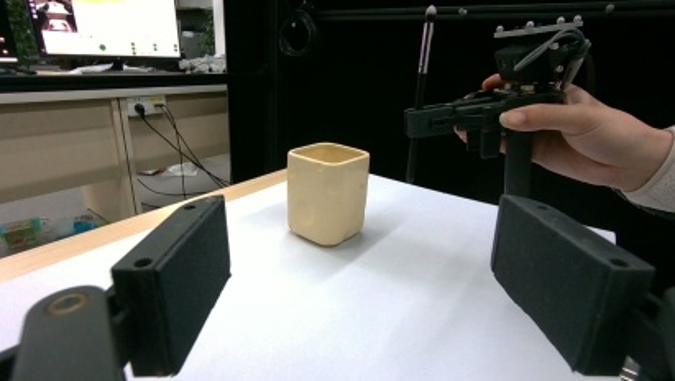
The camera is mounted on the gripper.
can see the cup: yes
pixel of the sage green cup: sage green cup not found
the spot at pixel column 25, row 294 depth: 0.332 meters
camera-to-spot at pixel column 449, row 352 distance: 0.298 meters
